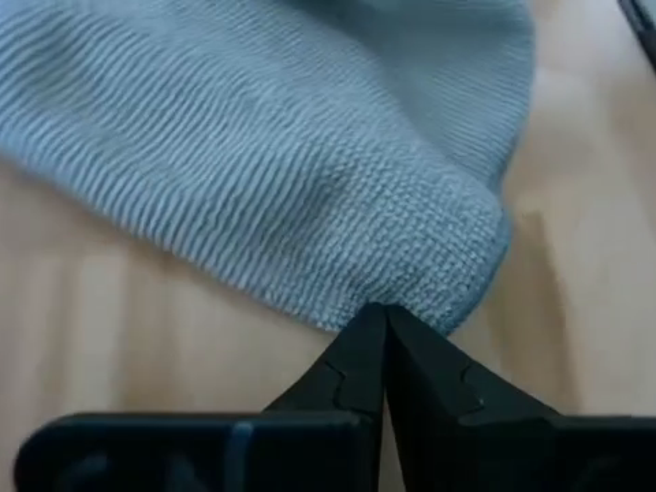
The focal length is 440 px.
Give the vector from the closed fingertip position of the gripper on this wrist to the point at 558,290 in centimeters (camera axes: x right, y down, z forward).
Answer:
(5.6, -0.6, 2.5)

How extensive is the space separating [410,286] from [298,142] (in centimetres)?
4.3

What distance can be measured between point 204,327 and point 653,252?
156 mm

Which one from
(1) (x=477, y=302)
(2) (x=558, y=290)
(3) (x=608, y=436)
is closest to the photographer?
(3) (x=608, y=436)

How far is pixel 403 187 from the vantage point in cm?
10.7

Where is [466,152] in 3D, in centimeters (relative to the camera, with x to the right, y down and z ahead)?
(4.3, -2.9, 13.4)

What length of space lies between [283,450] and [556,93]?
7.52 inches

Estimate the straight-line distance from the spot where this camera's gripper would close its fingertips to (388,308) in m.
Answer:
0.010

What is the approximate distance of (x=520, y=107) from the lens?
0.472 feet

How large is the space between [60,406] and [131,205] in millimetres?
43

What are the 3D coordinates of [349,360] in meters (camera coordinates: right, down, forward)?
(0.004, 0.019, 0.073)

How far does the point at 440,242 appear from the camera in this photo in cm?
10.7

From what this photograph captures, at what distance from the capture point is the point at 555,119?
17.0cm

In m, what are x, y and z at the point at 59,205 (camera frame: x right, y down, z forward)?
(-0.061, -0.009, 0.104)

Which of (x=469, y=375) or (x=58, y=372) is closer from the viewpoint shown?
(x=469, y=375)

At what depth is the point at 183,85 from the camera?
0.363 feet

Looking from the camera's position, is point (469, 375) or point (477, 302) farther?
point (477, 302)

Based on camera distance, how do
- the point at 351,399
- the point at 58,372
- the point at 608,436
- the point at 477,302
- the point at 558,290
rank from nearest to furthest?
the point at 608,436
the point at 351,399
the point at 58,372
the point at 477,302
the point at 558,290

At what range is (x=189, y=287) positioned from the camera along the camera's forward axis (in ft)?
0.341

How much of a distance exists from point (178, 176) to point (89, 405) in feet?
0.168

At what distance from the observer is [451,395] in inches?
2.44

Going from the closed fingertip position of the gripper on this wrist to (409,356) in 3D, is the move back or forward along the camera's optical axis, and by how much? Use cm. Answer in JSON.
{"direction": "back", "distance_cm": 3.3}

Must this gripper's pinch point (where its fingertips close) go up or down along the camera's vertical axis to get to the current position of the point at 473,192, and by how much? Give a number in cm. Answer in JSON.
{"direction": "up", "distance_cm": 3.4}

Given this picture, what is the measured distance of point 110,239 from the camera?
104 millimetres

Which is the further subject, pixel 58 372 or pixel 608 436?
pixel 58 372

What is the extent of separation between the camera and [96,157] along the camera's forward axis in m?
0.103
